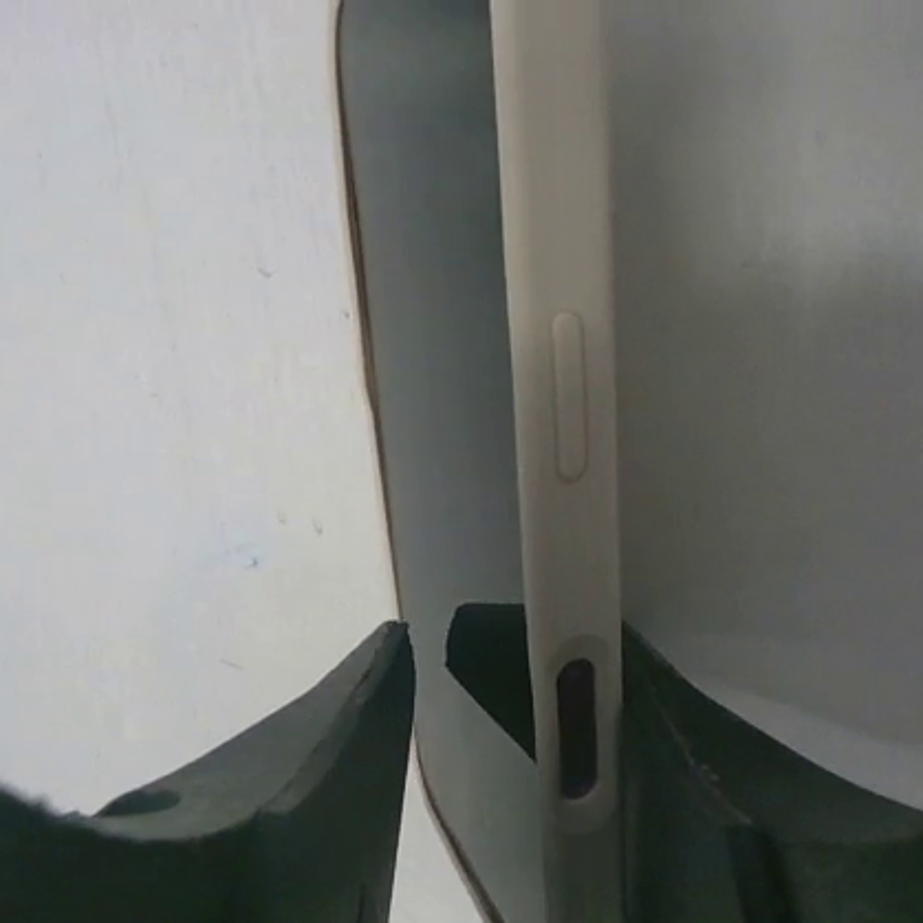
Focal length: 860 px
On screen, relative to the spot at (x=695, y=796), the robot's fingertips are higher.
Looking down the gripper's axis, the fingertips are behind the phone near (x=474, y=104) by 27 mm.
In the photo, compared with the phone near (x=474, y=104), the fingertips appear lower.
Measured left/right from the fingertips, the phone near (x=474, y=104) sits 3 mm left.
